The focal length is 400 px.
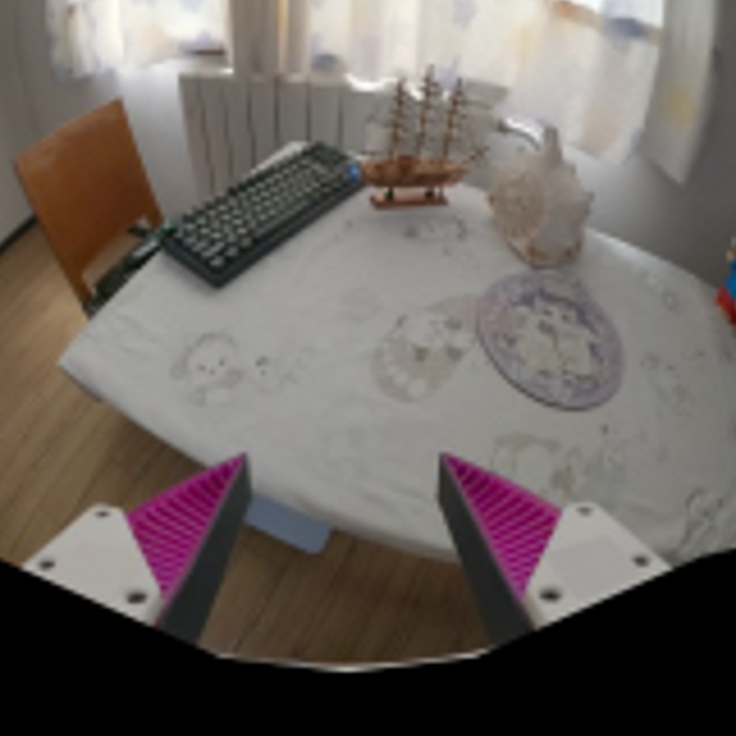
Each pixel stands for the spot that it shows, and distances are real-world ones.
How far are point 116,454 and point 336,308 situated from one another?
41.46 inches

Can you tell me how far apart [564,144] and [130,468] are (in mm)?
1501

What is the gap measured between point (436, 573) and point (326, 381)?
868 mm

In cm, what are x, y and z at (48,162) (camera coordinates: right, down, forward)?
(-72.6, -43.3, 58.6)

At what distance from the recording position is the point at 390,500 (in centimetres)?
35.7

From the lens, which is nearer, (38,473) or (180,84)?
(180,84)

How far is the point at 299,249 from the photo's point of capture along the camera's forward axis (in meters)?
0.53

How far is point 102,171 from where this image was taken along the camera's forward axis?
73.4 cm

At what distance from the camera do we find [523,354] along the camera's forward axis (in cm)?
46.3

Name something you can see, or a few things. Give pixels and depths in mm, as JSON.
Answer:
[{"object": "conch shell", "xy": [532, 203], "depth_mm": 527}, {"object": "patterned plate", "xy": [550, 340], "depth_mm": 479}, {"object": "white cloth", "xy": [317, 372], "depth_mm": 425}, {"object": "model ship", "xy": [418, 134], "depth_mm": 509}, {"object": "dark keyboard", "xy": [262, 212], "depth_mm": 518}, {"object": "wooden chair", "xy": [89, 189], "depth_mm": 721}]

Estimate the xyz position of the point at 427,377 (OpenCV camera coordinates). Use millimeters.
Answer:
(65, 11, 436)

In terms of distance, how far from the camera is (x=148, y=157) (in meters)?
1.22

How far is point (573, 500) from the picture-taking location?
14.31 inches

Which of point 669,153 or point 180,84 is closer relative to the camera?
point 669,153

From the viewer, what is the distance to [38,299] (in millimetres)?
1384

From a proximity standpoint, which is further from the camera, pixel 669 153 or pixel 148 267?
pixel 669 153

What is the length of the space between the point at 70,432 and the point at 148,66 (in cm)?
127.8

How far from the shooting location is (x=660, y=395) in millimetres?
446
